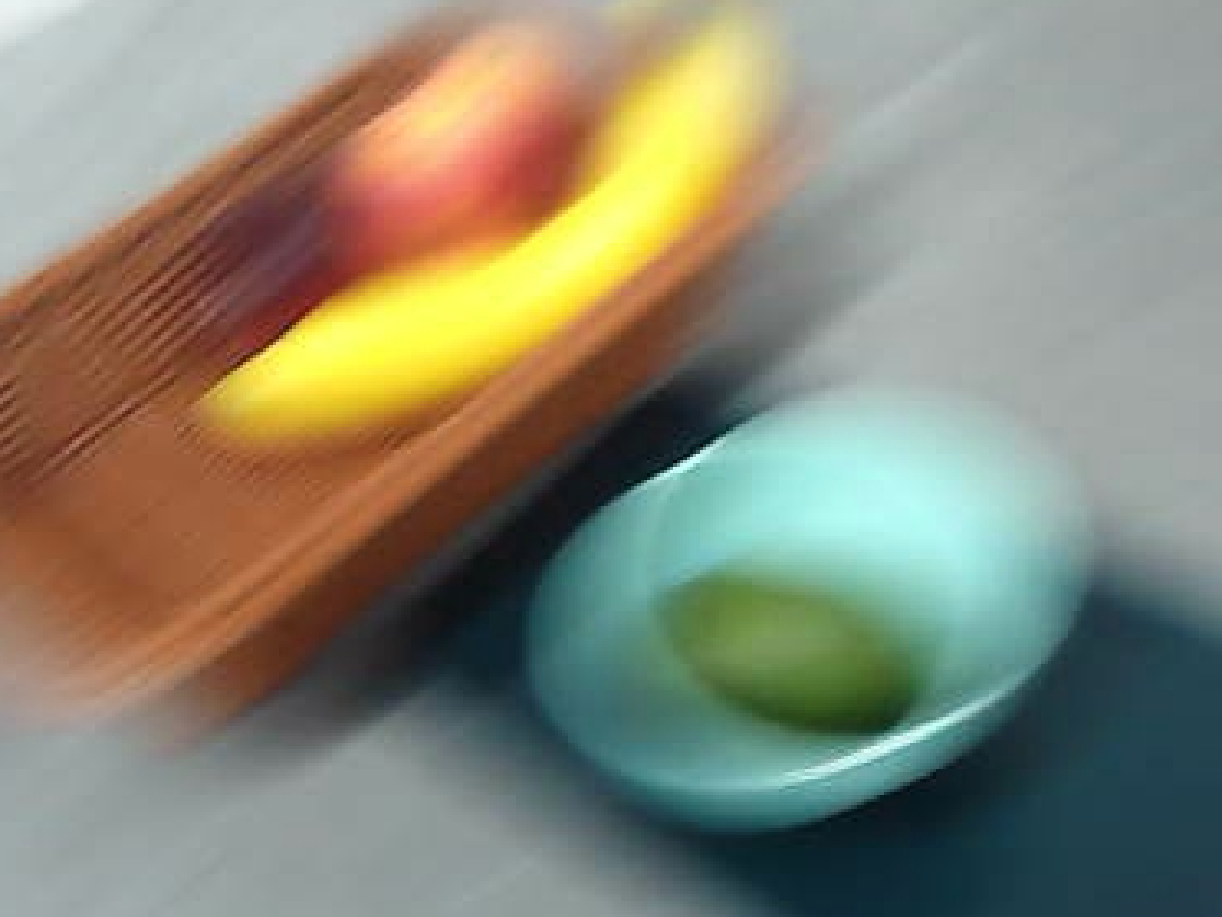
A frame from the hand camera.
What is the distance between the camera and the pale teal bowl?
1) 427 millimeters
2) 2872 millimeters
3) 1521 millimeters
4) 806 millimeters
1

What's the 3D distance the avocado located at (790, 652) to the pale teal bowl located at (921, 507)?
1) 68 millimeters
2) 104 millimeters
1

Check the length of the avocado.
1) 241 millimeters
2) 76 millimeters
3) 135 millimeters
4) 429 millimeters
2

Looking at the picture, what's the actual width of the avocado?
1) 26 millimeters
2) 54 millimeters
3) 37 millimeters
3

